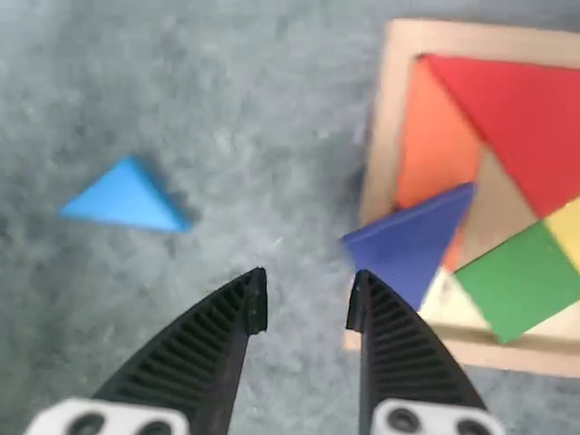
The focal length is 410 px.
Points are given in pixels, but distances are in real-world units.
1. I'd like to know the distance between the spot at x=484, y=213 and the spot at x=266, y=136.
8.2cm
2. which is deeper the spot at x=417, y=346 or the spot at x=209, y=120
the spot at x=209, y=120
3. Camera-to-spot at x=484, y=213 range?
14.3cm
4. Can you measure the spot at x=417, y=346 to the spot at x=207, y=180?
9.7cm
